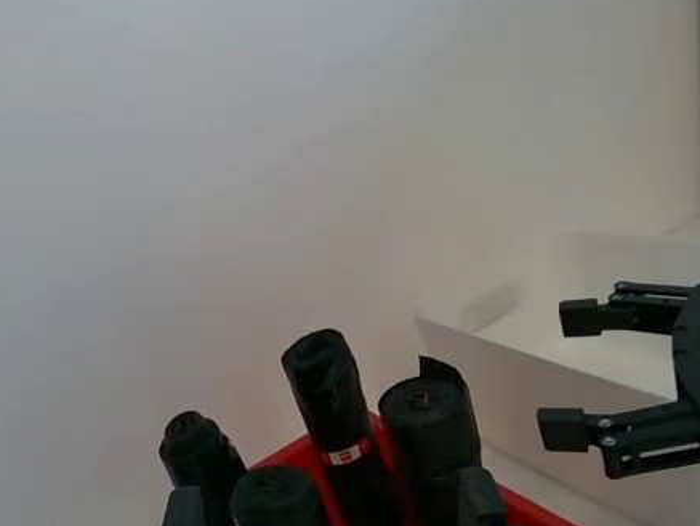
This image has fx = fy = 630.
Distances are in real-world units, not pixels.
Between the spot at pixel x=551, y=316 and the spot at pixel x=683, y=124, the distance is 0.38 m.
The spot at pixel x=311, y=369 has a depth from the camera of 0.39 m.
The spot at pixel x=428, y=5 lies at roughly 0.60 m from the camera.
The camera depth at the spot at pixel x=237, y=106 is 0.51 m.
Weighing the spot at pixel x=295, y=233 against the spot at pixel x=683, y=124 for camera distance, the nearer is the spot at pixel x=295, y=233.
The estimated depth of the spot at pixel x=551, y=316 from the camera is 0.63 m.
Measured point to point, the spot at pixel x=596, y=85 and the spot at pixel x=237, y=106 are 0.44 m apart.
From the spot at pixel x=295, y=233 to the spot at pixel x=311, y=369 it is 0.19 m.
